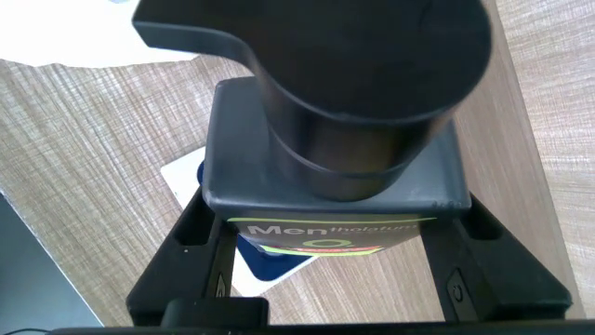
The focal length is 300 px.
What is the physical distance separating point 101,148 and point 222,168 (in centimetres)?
15.6

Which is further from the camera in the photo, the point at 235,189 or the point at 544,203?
the point at 544,203

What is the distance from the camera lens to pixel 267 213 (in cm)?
8.0

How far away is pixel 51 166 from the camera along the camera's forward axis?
0.599 ft

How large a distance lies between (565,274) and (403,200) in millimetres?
465

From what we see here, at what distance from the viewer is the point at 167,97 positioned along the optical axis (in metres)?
0.208

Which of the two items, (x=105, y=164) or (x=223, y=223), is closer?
(x=223, y=223)

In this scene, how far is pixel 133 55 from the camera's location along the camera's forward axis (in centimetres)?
19.6

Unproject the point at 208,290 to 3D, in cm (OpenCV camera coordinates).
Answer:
(-2.1, 3.0, 7.2)

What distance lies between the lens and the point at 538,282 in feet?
0.226

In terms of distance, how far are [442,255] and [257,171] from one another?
0.061 meters

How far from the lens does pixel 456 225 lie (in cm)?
8.3

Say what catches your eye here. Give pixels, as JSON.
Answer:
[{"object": "round black cap", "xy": [336, 177]}]

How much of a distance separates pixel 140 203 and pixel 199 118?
7.1 cm

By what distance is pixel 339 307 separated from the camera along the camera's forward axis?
0.282 metres

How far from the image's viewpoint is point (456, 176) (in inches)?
3.13

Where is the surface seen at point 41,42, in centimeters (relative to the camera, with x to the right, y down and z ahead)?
(-14.7, -7.2, 17.4)

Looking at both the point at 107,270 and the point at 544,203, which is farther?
the point at 544,203
